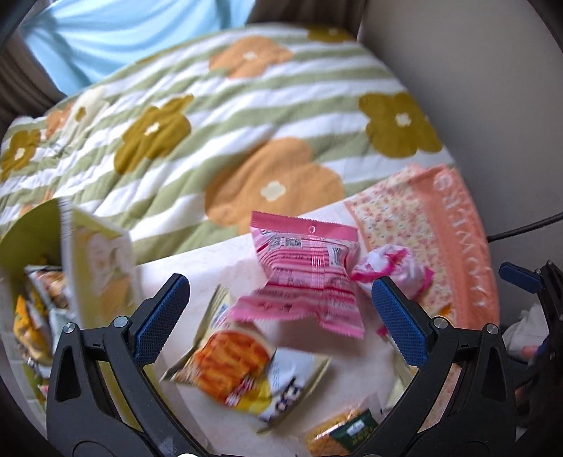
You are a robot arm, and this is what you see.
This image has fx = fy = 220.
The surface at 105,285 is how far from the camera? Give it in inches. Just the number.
5.5

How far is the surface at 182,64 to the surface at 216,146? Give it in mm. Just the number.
465

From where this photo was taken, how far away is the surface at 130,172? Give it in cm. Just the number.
46.2

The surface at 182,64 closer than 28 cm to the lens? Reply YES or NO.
NO

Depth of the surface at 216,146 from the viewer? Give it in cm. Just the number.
46.2

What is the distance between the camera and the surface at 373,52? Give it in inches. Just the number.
30.3

